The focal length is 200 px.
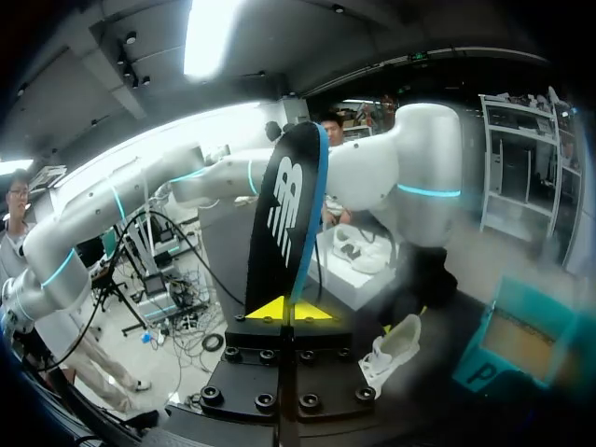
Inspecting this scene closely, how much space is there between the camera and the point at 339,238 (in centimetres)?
85.9

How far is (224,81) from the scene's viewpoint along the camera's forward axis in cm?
360.1

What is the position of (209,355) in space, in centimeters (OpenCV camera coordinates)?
(-68.7, 103.3, 117.9)

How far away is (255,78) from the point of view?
3.927 metres

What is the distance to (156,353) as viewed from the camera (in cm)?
113.6

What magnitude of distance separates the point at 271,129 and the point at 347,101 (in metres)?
1.951

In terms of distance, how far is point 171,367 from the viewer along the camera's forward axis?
3.374ft

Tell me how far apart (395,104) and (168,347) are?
4618 millimetres

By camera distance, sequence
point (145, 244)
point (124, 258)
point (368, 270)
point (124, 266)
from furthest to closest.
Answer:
point (124, 258), point (124, 266), point (145, 244), point (368, 270)

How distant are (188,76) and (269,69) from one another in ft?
6.435

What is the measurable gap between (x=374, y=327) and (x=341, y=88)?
4.910 metres

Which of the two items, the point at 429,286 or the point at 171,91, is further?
the point at 171,91

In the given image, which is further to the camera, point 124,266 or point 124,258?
point 124,258

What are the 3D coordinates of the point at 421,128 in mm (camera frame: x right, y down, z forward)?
(145, -111, 179)

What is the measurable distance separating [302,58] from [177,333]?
526.9 cm

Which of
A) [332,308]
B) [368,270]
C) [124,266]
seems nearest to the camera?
[332,308]

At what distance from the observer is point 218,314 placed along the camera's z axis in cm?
158.4

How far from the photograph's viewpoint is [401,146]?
0.208 m

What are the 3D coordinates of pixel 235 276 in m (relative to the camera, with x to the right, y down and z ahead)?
(-0.294, 0.250, 0.875)

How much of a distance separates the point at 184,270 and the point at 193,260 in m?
0.247

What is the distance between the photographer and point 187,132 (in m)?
3.661

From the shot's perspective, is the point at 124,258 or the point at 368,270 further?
the point at 124,258

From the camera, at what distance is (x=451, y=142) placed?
0.546 feet
